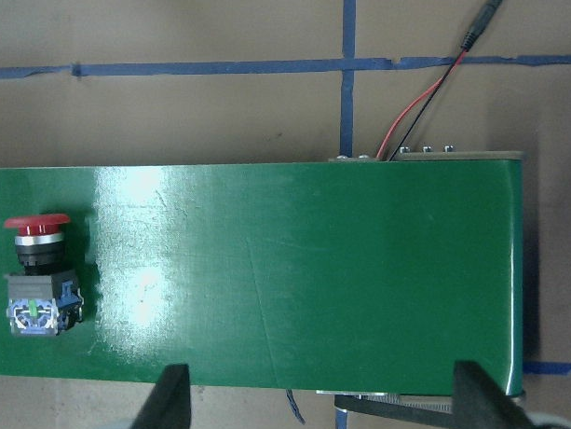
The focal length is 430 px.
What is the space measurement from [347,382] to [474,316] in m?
0.092

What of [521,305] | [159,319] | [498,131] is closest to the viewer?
[521,305]

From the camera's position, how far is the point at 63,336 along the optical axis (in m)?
0.312

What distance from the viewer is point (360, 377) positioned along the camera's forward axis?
28.4 cm

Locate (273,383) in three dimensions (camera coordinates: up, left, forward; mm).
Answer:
(-114, 8, 290)

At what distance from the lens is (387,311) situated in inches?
11.17

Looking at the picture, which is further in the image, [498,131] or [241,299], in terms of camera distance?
[498,131]

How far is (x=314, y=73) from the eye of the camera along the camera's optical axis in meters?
0.359

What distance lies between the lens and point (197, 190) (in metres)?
0.299

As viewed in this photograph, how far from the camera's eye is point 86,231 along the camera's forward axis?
0.310 meters

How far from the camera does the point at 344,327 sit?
0.287m

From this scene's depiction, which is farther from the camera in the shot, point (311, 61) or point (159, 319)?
point (311, 61)

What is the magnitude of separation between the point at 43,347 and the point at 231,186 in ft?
0.595

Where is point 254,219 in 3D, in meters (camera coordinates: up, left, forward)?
(-0.003, 0.021, 0.294)

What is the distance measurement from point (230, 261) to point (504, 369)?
19.0 centimetres

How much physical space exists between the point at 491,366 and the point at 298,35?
0.286m

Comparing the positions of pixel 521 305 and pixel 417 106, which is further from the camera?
pixel 417 106

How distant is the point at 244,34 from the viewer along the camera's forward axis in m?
0.365

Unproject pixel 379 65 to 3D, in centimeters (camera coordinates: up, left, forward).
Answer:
(12.1, -7.6, 35.3)

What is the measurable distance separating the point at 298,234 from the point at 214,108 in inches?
5.76

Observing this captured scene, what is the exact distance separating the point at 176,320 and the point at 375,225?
0.151 metres

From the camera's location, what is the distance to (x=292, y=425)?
14.28 inches

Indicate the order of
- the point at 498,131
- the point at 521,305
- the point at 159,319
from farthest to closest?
the point at 498,131 > the point at 159,319 > the point at 521,305
